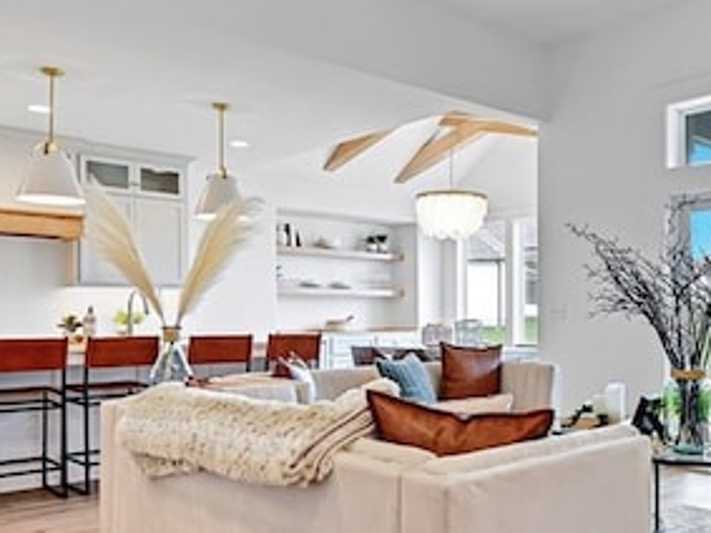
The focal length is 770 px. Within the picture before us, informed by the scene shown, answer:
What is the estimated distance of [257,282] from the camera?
8.69m

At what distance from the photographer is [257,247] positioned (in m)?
8.70

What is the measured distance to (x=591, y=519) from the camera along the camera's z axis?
1895 mm

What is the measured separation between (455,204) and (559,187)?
0.94 m

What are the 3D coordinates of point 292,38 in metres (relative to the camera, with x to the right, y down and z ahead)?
(-0.33, -1.31, 4.78)

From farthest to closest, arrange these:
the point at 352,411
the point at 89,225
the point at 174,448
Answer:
the point at 89,225 > the point at 174,448 > the point at 352,411

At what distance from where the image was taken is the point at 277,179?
30.8 feet

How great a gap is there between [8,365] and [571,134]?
4.25 meters

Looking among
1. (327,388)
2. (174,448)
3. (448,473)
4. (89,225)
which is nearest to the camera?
(448,473)

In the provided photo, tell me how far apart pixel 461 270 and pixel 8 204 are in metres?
5.43

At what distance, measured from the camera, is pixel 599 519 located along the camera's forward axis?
191 cm

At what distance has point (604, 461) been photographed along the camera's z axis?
6.34 feet

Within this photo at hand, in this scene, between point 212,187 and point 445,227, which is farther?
point 445,227

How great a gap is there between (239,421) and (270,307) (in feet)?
21.2

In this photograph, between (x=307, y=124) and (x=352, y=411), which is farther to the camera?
(x=307, y=124)

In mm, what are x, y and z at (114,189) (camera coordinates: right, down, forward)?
(-2119, -661, 7573)

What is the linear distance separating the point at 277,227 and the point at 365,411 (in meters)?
7.45

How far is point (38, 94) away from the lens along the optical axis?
6028 millimetres

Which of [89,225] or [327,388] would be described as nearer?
[89,225]

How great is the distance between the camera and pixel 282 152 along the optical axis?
763 centimetres

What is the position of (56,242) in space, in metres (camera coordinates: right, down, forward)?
(-2.65, -0.18, 7.64)

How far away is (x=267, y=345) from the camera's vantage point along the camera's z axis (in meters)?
6.12

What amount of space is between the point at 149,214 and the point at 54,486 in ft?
9.86
